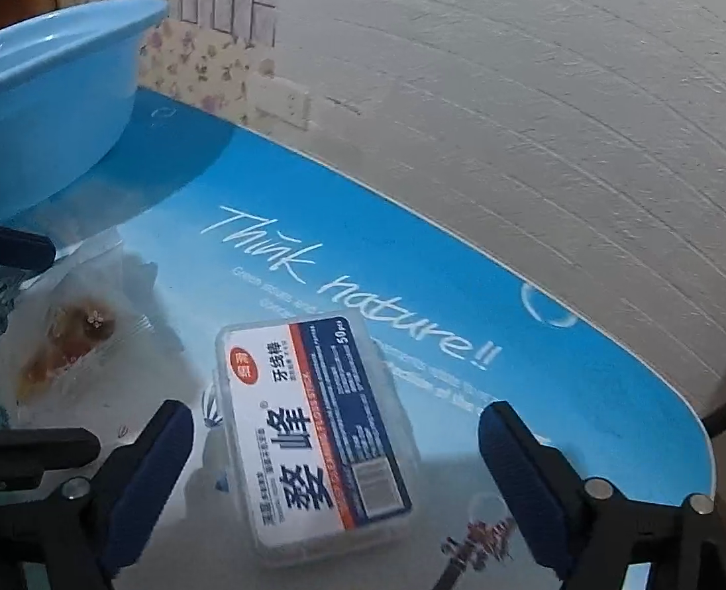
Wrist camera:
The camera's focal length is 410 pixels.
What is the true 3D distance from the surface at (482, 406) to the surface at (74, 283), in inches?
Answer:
7.5 in
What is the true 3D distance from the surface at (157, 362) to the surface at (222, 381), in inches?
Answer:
1.6 in
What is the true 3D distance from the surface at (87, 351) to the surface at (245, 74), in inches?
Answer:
34.8 in
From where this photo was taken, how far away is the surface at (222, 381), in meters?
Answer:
0.122 m
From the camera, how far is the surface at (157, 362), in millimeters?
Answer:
142 mm
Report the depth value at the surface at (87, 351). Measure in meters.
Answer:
0.127 m
